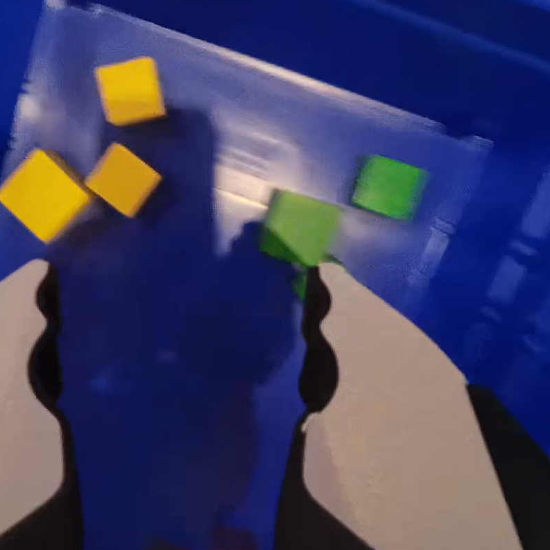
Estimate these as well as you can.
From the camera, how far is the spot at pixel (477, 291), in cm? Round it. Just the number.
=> 21
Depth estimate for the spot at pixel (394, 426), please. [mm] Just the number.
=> 85
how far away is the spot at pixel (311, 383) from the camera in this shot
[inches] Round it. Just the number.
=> 4
